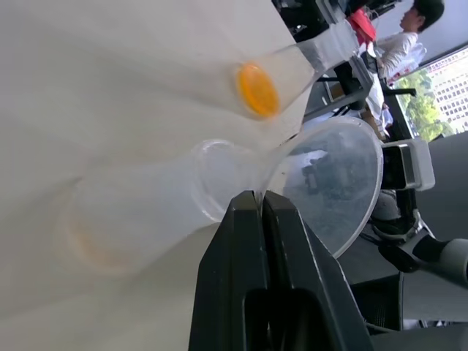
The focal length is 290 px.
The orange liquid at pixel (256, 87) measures 45 mm across.
